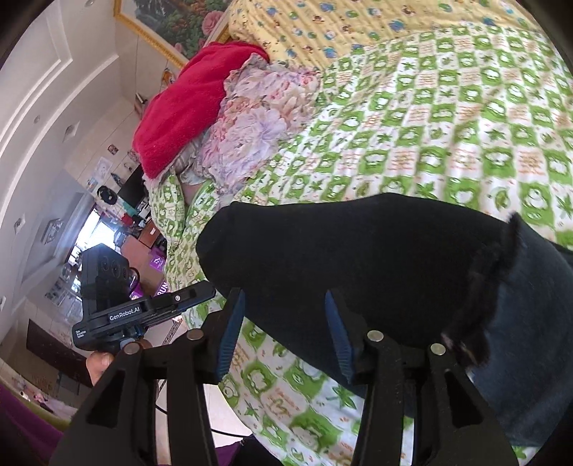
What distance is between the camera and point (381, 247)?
0.164 metres

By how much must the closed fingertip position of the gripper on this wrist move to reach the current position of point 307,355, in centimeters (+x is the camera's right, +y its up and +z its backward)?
(1.7, -5.9, -2.9)

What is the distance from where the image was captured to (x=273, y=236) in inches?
10.13

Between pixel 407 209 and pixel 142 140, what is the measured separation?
0.633 metres

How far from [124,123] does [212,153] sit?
271.0cm

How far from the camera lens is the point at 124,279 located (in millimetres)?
231

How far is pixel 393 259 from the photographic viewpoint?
0.497 feet

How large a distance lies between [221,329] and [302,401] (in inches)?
4.86

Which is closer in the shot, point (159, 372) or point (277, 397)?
point (159, 372)

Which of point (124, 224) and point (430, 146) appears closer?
point (430, 146)

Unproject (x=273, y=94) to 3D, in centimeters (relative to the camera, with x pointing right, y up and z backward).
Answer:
(-2.9, 36.0, -47.9)

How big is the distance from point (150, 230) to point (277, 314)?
262.0cm

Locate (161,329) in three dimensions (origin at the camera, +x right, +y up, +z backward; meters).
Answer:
(-1.429, -1.092, -2.099)

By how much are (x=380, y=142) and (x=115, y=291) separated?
39.1cm

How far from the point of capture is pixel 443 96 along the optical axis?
0.207 m

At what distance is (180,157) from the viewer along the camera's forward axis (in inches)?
21.52

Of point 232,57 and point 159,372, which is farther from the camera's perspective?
point 232,57

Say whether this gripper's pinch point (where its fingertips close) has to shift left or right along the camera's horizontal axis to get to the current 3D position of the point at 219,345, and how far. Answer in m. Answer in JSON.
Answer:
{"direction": "left", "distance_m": 0.026}

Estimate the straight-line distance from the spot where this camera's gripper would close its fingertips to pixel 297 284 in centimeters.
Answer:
7.5

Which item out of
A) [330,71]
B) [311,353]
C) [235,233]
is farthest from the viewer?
[330,71]

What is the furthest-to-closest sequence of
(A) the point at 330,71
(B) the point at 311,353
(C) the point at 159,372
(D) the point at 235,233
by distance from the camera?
(A) the point at 330,71
(D) the point at 235,233
(B) the point at 311,353
(C) the point at 159,372

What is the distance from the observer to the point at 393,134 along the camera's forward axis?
9.91 inches

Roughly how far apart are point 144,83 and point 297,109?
2061 millimetres

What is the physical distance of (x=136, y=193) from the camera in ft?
7.463

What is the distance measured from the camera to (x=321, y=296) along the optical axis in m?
0.179

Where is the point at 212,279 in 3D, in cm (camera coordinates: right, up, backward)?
(-10.1, -6.1, -29.1)

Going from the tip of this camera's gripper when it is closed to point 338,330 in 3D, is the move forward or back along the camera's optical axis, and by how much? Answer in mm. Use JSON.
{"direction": "back", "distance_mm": 40}
